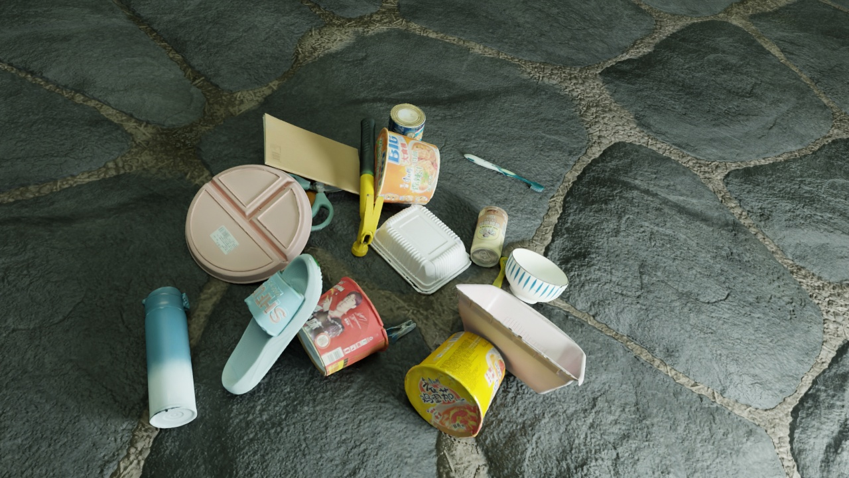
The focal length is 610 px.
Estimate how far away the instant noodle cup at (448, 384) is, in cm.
95.0
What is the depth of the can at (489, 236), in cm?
118.6
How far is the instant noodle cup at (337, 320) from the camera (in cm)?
97.0
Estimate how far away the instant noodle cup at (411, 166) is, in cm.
120.8
